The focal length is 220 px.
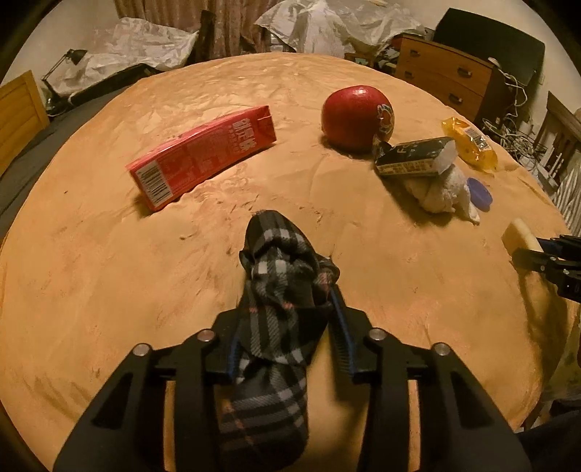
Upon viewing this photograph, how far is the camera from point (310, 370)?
91mm

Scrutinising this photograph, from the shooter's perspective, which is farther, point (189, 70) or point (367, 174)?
point (189, 70)

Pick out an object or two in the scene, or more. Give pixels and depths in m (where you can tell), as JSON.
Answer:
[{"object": "dark small carton", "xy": [414, 156], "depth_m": 0.134}, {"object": "red carton", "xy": [203, 156], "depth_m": 0.150}, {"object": "red apple", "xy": [354, 116], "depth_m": 0.164}, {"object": "dark plaid sock", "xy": [280, 291], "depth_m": 0.085}, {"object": "wooden dresser", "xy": [447, 76]}]

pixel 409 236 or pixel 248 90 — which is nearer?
pixel 409 236

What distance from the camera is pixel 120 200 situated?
0.15m

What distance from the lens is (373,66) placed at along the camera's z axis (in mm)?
1329

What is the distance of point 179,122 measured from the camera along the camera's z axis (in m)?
0.25

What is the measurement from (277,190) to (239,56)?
1087mm

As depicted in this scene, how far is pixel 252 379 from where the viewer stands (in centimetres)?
6.9

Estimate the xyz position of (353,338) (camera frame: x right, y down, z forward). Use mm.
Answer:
(23, 38, 77)

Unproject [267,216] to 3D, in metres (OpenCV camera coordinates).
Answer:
(-0.012, -0.011, 0.104)

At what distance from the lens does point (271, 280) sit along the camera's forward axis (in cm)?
8.5

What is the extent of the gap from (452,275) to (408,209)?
0.206 ft

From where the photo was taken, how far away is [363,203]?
0.16 metres

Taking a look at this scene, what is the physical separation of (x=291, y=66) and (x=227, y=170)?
25.10 inches

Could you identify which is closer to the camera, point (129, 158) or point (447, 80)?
point (129, 158)

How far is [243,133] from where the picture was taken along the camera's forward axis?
0.17 metres

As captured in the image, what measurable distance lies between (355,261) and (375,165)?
106 millimetres
